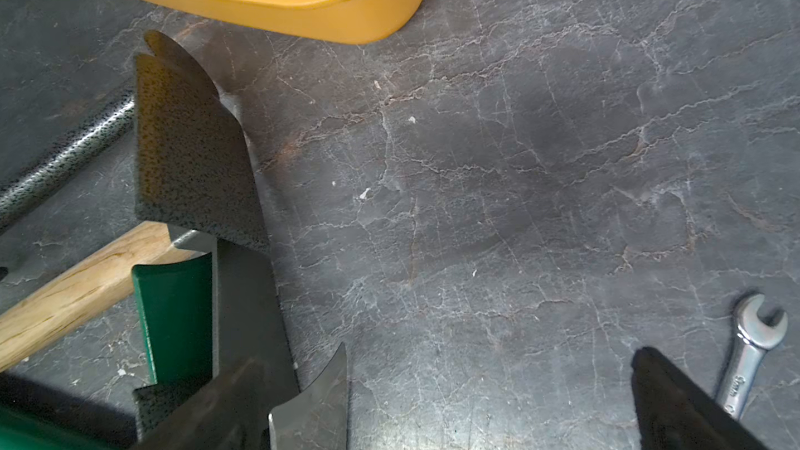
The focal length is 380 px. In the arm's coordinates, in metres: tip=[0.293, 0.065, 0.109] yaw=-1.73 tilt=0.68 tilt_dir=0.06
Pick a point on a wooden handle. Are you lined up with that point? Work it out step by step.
Wooden handle: pixel (95, 285)
Going straight down, the gripper lands at: (480, 321)
Gap right in the picture ≈ -0.198 m
Gap up in the picture ≈ 0.015 m
Picture right, in the arm's axes = (cos(yaw), sin(yaw)) = (cos(-1.73), sin(-1.73)) = (-0.159, -0.987)
Picture up, in the arm's axes = (-sin(yaw), cos(yaw)) = (0.987, -0.159)
Move = gap right · picture right + gap up · picture up = -0.198 · (-0.159, -0.987) + 0.015 · (0.987, -0.159) = (0.046, 0.193) m
New position = tip + move = (0.293, 0.065) + (0.046, 0.193) = (0.339, 0.258) m
Length of the move = √(0.046² + 0.193²) = 0.198 m
Lined up (within 0.02 m)? 0.198 ≥ 0.02, so no
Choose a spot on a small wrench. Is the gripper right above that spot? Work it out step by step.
Small wrench: pixel (760, 335)
Going straight down, the gripper lands at: (480, 321)
Gap right in the picture ≈ 0.126 m
Gap up in the picture ≈ 0.000 m
Picture right, in the arm's axes = (cos(yaw), sin(yaw)) = (cos(-1.73), sin(-1.73)) = (-0.159, -0.987)
Picture up, in the arm's axes = (-sin(yaw), cos(yaw)) = (0.987, -0.159)
Move = gap right · picture right + gap up · picture up = 0.126 · (-0.159, -0.987) + 0.000 · (0.987, -0.159) = (-0.020, -0.124) m
New position = tip + move = (0.293, 0.065) + (-0.020, -0.124) = (0.273, -0.059) m
Length of the move = √((-0.020)² + (-0.124)²) = 0.126 m
Lined up (within 0.02 m)? 0.126 ≥ 0.02, so no
